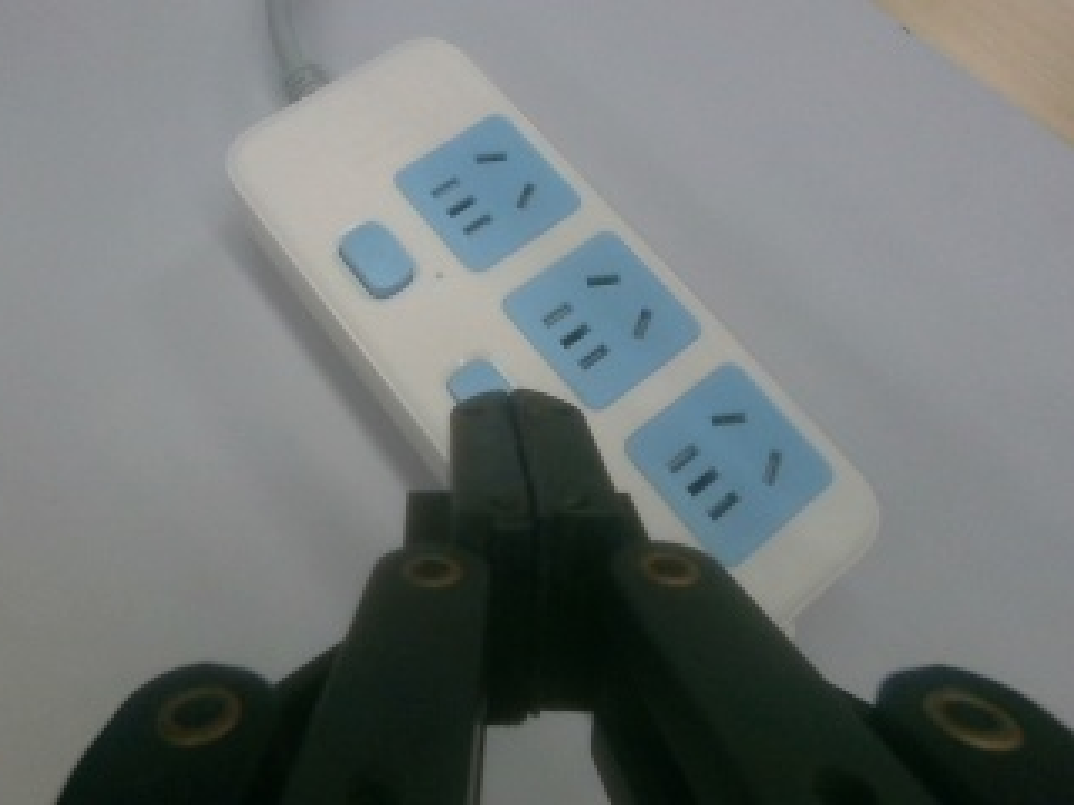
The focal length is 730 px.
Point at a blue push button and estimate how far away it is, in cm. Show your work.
Position in the image: (374, 256)
Endpoints: (355, 228), (401, 290)
Apparent size = √((401 - 355)² + (290 - 228)²) = 77 px
True size ≈ 1.9 cm
Distance from the camera = focal length · true size / apparent size = 730 · 1.9 / 77 = 18.0 cm
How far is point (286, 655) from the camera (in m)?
0.170
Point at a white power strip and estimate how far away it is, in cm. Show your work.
Position in the image: (474, 276)
Endpoints: (303, 102), (786, 619)
Apparent size = √((786 - 303)² + (619 - 102)²) = 708 px
True size ≈ 16.4 cm
Distance from the camera = focal length · true size / apparent size = 730 · 16.4 / 708 = 16.9 cm
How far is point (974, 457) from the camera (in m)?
0.193
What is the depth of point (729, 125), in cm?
22.4
